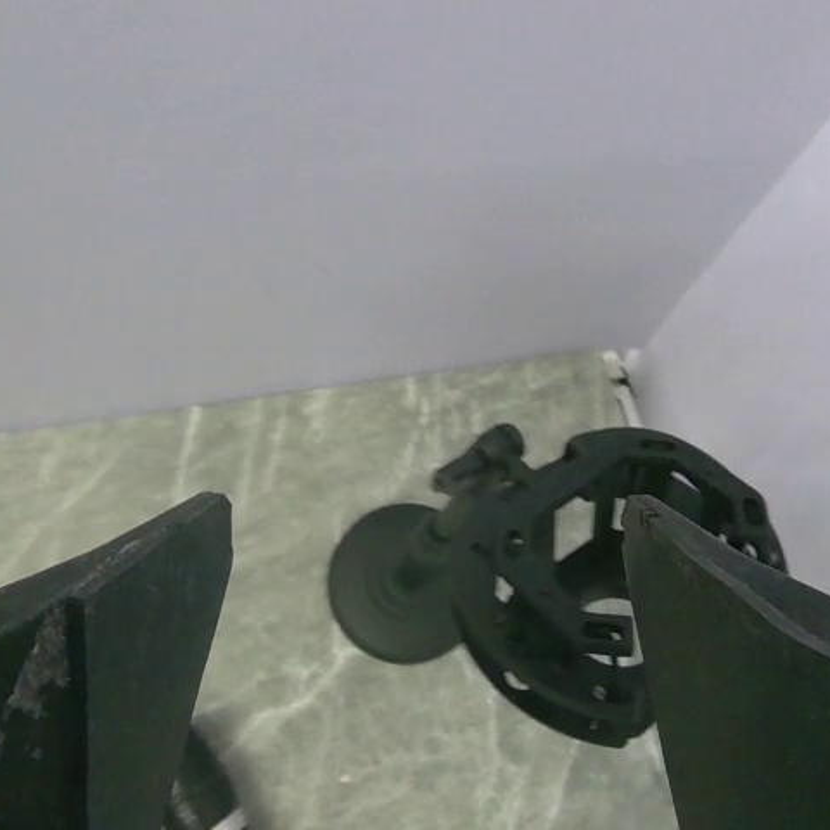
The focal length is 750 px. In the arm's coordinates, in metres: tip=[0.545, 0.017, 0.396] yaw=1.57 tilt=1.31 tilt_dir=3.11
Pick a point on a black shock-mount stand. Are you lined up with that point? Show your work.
Black shock-mount stand: pixel (419, 606)
Going straight down, the gripper lands at: (363, 687)
Offset right in the image ≈ 0.034 m
Offset up in the image ≈ 0.052 m
Image right, in the arm's axes = (cos(yaw), sin(yaw)) = (cos(1.57), sin(1.57)) = (0.001, 1.000)
Image up, in the arm's axes = (-sin(yaw), cos(yaw)) = (-1.000, 0.001)
Move = offset right × image right + offset up × image up = 0.034 × (0.001, 1.000) + 0.052 × (-1.000, 0.001) = (-0.052, 0.034) m
Goal = tip + move = (0.545, 0.017) + (-0.052, 0.034) = (0.493, 0.051) m
Distance to move = √((-0.052)² + 0.034²) = 0.062 m
Lined up (within 0.02 m)? 0.062 ≥ 0.02, so no
